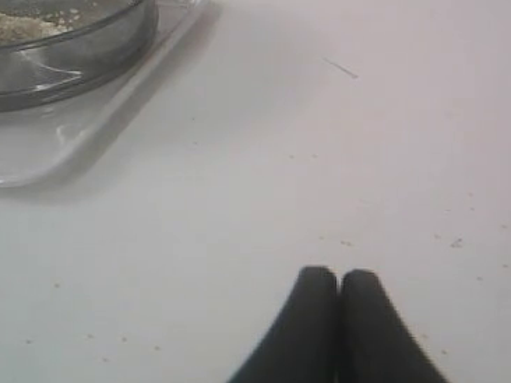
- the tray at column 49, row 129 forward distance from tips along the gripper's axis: 30.7 centimeters
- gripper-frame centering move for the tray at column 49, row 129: Left by 17.6 centimeters / down by 7.4 centimeters
